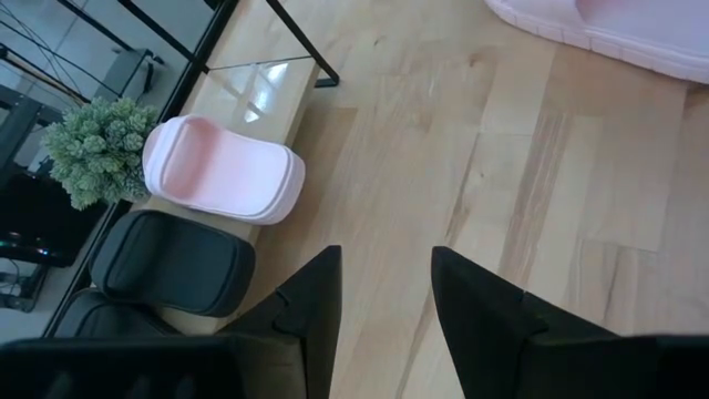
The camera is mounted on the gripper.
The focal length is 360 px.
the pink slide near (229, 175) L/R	Left
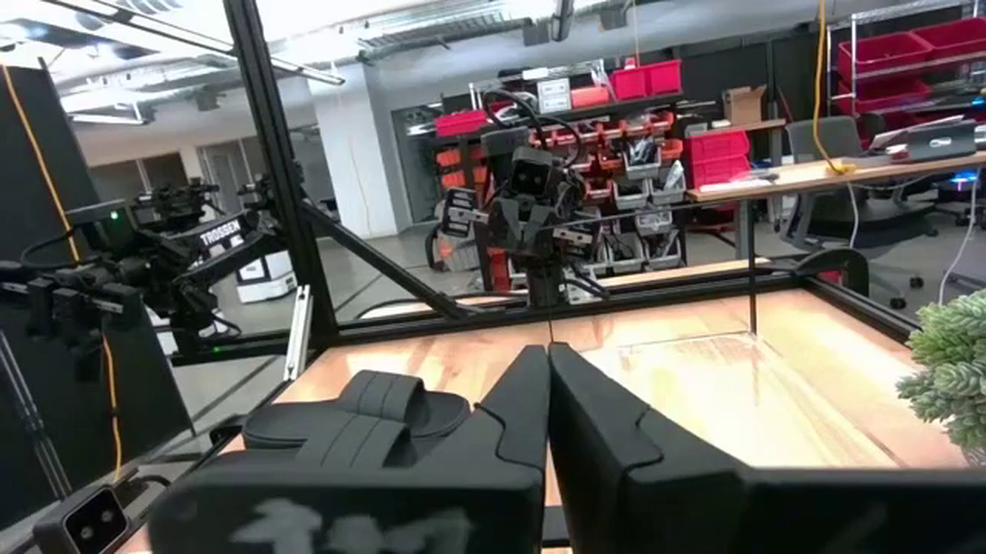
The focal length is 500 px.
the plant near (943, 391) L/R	Right
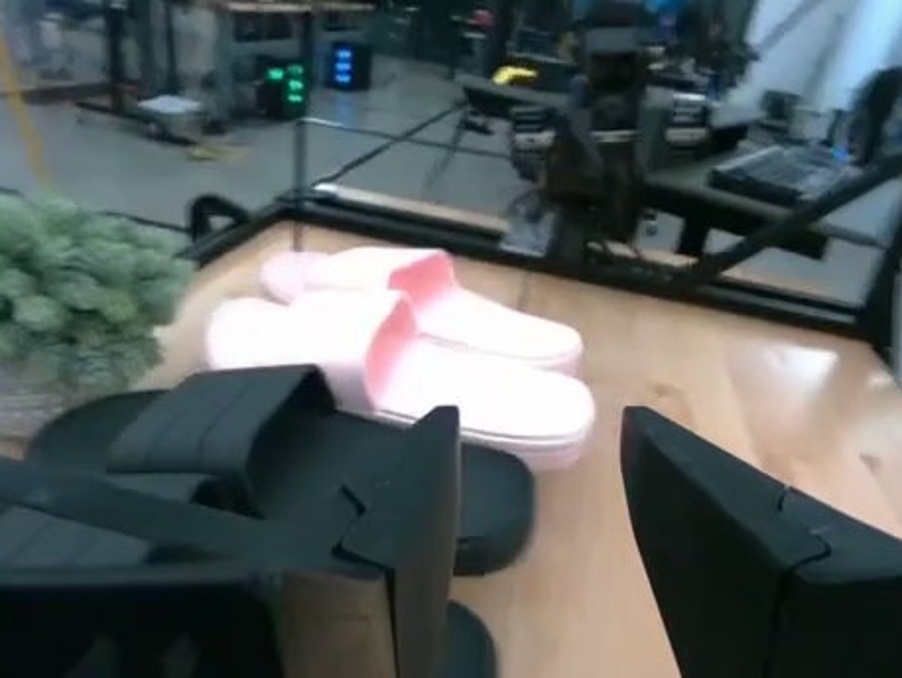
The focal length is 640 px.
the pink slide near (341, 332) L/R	Left
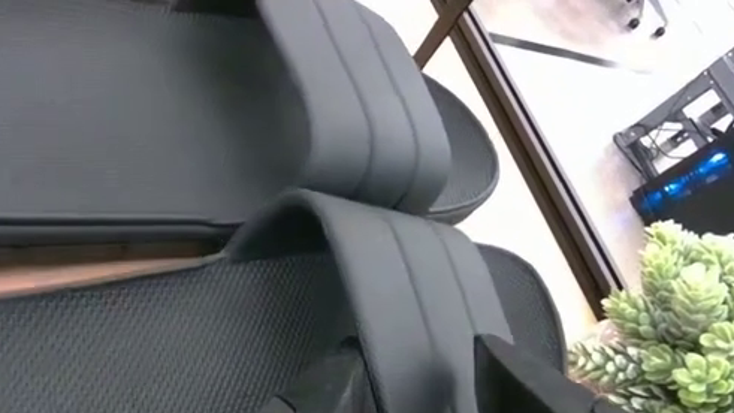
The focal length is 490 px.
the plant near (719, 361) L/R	Right
